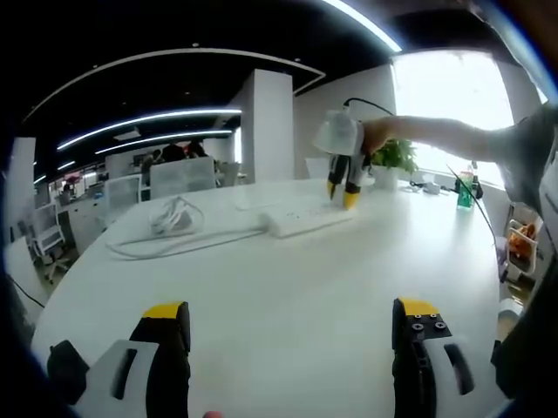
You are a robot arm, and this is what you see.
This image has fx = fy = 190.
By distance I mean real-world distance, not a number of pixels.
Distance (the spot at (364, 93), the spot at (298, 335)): 290.7 cm
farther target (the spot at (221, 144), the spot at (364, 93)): the spot at (221, 144)
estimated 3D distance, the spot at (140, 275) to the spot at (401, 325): 27.6 cm
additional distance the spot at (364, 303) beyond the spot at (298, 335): 2.8 cm
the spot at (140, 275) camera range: 17.9 cm
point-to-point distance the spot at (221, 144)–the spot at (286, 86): 231.9 cm
